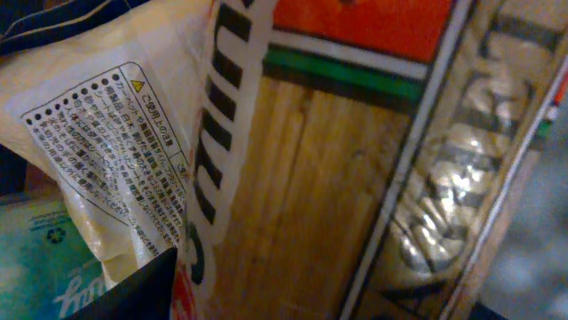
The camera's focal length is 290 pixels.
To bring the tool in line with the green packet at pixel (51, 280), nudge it left.
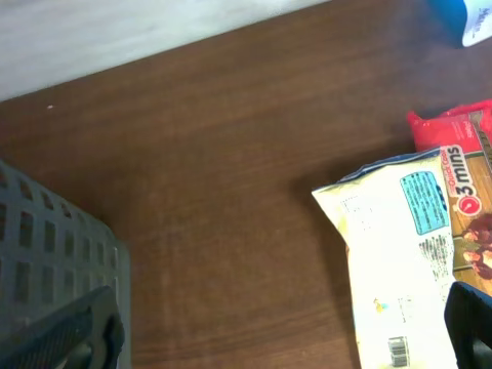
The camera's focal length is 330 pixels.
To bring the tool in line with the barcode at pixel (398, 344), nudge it right.
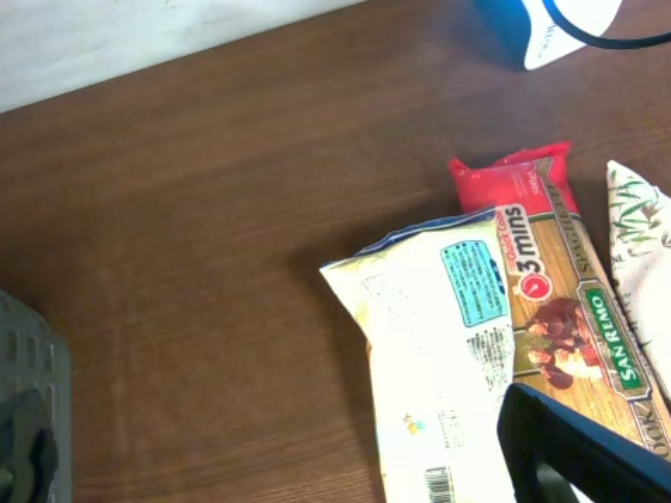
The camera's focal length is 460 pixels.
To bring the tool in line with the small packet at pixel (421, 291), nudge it right.
